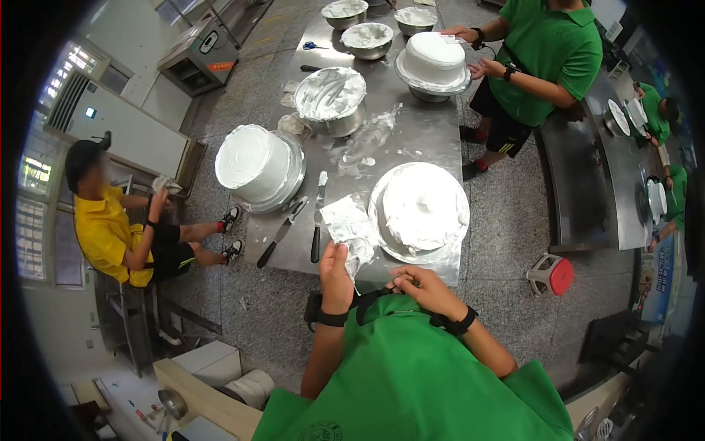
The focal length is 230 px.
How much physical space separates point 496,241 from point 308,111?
1410 millimetres

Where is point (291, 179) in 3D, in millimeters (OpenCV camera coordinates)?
(-206, -136, 657)

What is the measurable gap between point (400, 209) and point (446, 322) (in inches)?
10.76

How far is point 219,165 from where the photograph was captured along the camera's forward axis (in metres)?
0.57

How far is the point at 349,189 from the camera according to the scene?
76.1 cm

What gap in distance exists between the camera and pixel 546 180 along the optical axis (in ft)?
4.31

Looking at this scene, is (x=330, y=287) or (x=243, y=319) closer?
(x=330, y=287)

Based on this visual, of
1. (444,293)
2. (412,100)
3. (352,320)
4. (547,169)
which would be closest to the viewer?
(444,293)

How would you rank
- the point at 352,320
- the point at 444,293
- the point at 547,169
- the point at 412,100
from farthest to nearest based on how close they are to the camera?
the point at 547,169, the point at 412,100, the point at 352,320, the point at 444,293

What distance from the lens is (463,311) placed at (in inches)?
14.60

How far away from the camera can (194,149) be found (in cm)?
162.1

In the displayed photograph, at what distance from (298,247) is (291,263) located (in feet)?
0.20

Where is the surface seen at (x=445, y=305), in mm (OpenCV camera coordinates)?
(162, 151, 379)

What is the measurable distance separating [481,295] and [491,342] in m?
1.19

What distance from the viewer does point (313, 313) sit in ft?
1.41

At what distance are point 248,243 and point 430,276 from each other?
0.67 meters

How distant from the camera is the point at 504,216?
1.36 metres

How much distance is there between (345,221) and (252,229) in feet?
1.71

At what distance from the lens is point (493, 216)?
138.3cm

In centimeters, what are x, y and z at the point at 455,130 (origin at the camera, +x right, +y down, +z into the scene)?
(36.3, -35.6, 74.4)

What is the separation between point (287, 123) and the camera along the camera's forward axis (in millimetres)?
810

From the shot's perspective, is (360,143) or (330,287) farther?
(360,143)

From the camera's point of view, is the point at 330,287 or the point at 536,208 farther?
the point at 536,208
